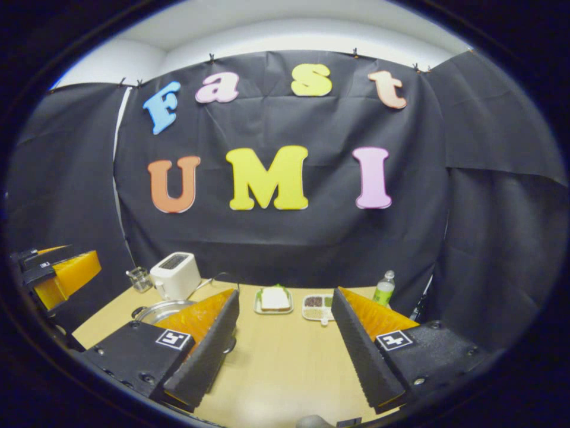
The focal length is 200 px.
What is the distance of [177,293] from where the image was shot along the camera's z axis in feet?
1.926

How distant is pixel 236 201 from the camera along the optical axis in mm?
842

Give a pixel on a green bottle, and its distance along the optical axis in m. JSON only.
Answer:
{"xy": [384, 288], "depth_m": 0.506}

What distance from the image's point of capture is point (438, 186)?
0.738m

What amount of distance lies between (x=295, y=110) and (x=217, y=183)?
20.67 inches

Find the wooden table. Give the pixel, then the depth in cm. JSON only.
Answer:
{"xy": [283, 362], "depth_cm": 37.6}

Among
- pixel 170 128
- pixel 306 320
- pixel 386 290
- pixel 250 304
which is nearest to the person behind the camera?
pixel 386 290

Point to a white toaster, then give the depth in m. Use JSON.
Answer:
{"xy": [175, 275], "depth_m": 0.598}

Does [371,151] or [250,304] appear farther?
[371,151]

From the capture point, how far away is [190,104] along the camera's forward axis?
2.416ft

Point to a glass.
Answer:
(139, 278)

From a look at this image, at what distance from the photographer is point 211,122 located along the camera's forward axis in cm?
77.1

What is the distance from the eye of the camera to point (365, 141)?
29.67 inches

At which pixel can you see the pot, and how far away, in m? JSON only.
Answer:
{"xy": [160, 310], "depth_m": 0.372}

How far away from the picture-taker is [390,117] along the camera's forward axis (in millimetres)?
706

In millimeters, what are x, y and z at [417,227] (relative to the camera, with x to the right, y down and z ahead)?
(668, 71, 793)

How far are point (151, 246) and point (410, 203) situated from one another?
4.403 ft

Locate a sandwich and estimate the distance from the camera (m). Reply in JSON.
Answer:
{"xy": [274, 299], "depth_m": 0.636}

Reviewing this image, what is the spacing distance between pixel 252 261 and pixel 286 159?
0.563 meters

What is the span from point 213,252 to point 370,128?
99.2 centimetres

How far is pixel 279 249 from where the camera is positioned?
0.876 meters

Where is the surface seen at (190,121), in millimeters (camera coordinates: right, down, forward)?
(-461, -519, 755)

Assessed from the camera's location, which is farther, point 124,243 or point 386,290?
point 124,243
